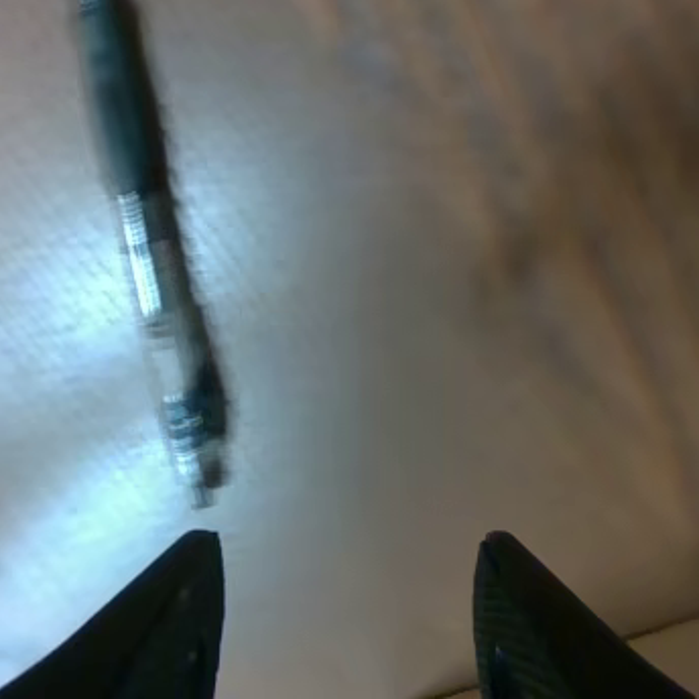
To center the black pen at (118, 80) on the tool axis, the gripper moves 0.051 m to the left and 0.058 m up.
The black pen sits 0.152 m from the camera.
